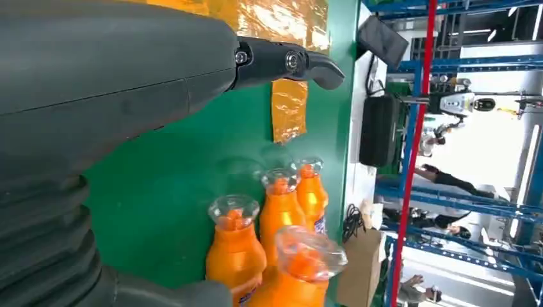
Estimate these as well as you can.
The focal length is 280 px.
Which one is more in the foreground, pixel (x=226, y=219) or pixel (x=363, y=294)?
A: pixel (x=226, y=219) B: pixel (x=363, y=294)
A

Pick the nearer of pixel (x=251, y=283) and pixel (x=367, y=130).
A: pixel (x=251, y=283) B: pixel (x=367, y=130)
A

How far away does pixel (x=304, y=217) sit from the point where this was shot?
A: 45.2 centimetres B: 23.2 centimetres C: 87.9 centimetres
A

Give me the range from the camera to pixel (x=334, y=287).
A: 87.5 centimetres B: 173.5 centimetres
A

I want to know how far pixel (x=372, y=109) is from the camera.
A: 266.3 centimetres B: 94.3 centimetres C: 158.5 centimetres
B

Pixel (x=334, y=287) and pixel (x=251, y=283): distance?
A: 64.2 centimetres B: 31.2 centimetres C: 15.1 centimetres
A

